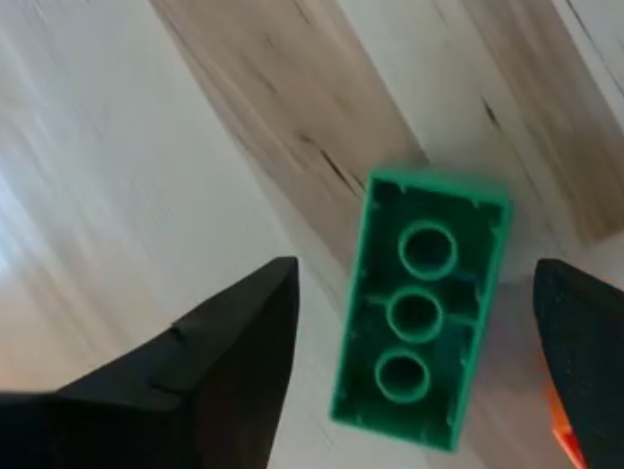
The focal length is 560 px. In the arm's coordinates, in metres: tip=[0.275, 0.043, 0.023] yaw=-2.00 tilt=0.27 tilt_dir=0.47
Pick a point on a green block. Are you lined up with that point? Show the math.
Green block: pixel (414, 311)
Where the gripper would land: (435, 267)
Gap right in the picture: about -0.005 m
Gap up in the picture: about -0.012 m
Picture right, in the arm's axes = (cos(yaw), sin(yaw)) = (cos(-2.00), sin(-2.00)) = (-0.416, -0.909)
Picture up, in the arm's axes = (-sin(yaw), cos(yaw)) = (0.909, -0.416)
Move = gap right * picture right + gap up * picture up = -0.005 * (-0.416, -0.909) + (-0.012) * (0.909, -0.416) = (-0.009, 0.010) m
New position = tip + move = (0.275, 0.043) + (-0.009, 0.010) = (0.266, 0.053) m
Distance to move = sqrt((-0.009)^2 + 0.010^2) = 0.013 m
Lined up (within 0.02 m)? 0.013 < 0.02, so yes
